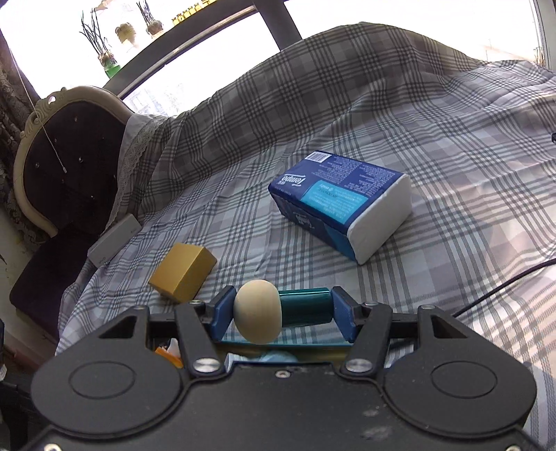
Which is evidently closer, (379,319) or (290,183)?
(379,319)

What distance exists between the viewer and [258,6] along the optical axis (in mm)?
478

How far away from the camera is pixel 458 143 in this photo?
0.322 metres

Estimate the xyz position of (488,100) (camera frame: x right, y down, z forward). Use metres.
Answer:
(0.384, -0.242, 0.331)

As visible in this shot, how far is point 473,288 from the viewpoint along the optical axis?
0.637 feet

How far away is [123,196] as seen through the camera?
25.74 inches

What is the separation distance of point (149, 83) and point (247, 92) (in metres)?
0.459

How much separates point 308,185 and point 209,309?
22.9 cm

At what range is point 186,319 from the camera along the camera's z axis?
81 mm

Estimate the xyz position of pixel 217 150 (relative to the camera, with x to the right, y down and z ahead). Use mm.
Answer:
(-173, -200, 632)

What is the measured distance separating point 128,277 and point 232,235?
0.273m

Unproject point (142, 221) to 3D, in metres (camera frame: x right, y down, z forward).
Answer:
(-0.417, -0.020, 0.682)

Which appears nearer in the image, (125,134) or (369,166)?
(369,166)

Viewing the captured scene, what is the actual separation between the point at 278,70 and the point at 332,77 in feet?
0.415

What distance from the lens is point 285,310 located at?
0.125 meters

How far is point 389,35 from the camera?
0.440 metres

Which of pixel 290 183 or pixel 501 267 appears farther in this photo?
pixel 290 183

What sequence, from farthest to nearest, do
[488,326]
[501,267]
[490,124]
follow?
[490,124] > [501,267] > [488,326]

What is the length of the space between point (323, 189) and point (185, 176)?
0.514 meters

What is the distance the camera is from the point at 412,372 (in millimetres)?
50

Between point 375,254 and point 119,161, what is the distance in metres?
0.708

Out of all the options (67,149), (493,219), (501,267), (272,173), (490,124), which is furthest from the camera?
(67,149)

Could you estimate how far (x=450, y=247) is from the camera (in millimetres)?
228
